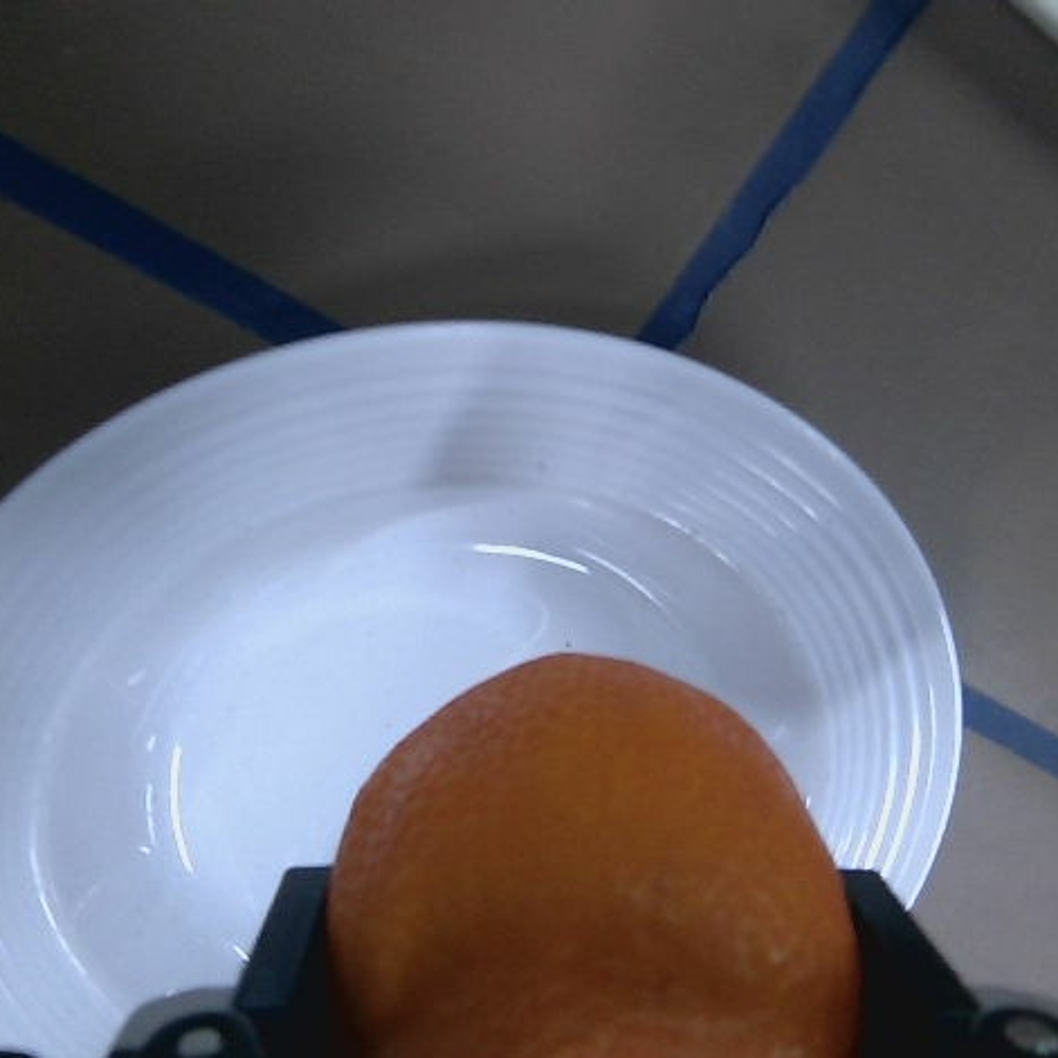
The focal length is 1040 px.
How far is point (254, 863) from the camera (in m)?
0.24
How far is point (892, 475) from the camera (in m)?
0.23
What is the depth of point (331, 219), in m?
0.19
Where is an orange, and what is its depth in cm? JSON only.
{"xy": [589, 886], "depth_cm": 12.3}
